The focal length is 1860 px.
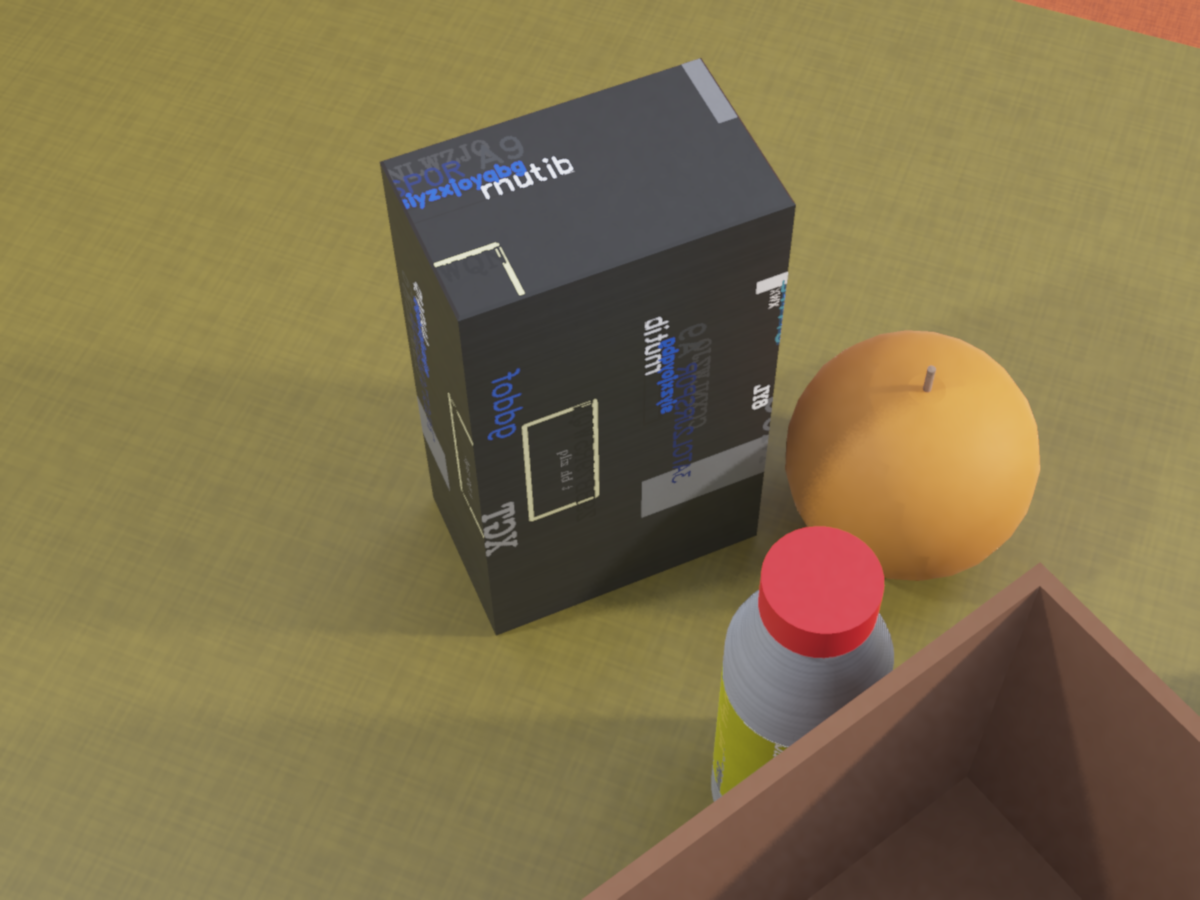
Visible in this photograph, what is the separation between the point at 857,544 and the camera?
0.460 metres

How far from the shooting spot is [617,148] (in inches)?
18.93

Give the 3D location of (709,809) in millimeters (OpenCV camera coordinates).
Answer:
(25, 83, 429)

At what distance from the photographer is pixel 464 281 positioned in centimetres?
45.7

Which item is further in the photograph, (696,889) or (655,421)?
(655,421)

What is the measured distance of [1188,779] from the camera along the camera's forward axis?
1.479 feet

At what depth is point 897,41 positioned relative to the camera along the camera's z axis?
0.732 meters

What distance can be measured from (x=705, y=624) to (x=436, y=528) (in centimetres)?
9.4

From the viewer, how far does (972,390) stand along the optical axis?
0.553m

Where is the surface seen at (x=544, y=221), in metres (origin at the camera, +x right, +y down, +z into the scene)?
(-0.014, -0.057, 0.468)

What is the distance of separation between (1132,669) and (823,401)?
14.7 cm

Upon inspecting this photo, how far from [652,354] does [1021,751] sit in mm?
152

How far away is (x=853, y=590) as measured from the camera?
0.453 m

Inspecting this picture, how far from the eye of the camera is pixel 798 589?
0.453m

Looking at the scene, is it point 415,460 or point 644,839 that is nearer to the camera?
point 644,839

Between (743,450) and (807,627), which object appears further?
(743,450)

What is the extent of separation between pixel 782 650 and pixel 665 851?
0.213 ft
